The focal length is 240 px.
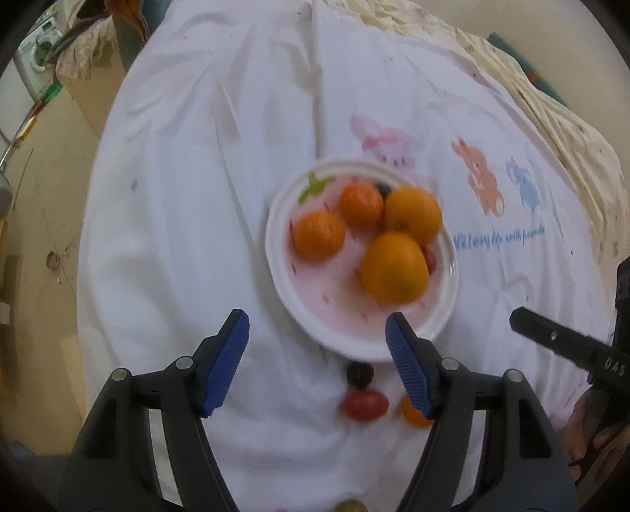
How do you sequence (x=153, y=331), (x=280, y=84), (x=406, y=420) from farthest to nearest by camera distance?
(x=280, y=84) > (x=406, y=420) > (x=153, y=331)

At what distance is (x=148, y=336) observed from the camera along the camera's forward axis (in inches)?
5.49

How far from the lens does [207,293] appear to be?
0.167 metres

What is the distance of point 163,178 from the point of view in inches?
6.73

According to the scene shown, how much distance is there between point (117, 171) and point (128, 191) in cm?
4.0

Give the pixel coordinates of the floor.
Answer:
(39, 196)

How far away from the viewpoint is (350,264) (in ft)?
0.740

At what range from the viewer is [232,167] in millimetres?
208

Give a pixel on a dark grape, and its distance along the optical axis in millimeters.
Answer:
(382, 190), 239 millimeters

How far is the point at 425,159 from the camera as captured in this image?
0.936 feet

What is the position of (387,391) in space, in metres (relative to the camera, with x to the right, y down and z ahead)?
(0.065, 0.127, 0.190)

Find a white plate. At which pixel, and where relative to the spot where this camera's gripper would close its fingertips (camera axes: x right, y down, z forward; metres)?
(347, 338), offset (0.024, 0.032, 0.051)

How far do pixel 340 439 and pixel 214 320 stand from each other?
0.147m

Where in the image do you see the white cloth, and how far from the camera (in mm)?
[177,196], 176 mm

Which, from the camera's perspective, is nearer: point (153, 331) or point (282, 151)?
point (153, 331)

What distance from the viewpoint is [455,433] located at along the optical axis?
42 millimetres

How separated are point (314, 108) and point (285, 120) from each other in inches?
1.62

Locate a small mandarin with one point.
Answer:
(414, 413)

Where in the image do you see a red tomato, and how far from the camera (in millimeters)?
(364, 405), 166 millimeters

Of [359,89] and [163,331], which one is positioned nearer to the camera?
[163,331]

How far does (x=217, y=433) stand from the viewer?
13.4 centimetres

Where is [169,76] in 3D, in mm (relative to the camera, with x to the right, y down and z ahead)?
(-187, -224, 203)

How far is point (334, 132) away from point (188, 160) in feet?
0.542
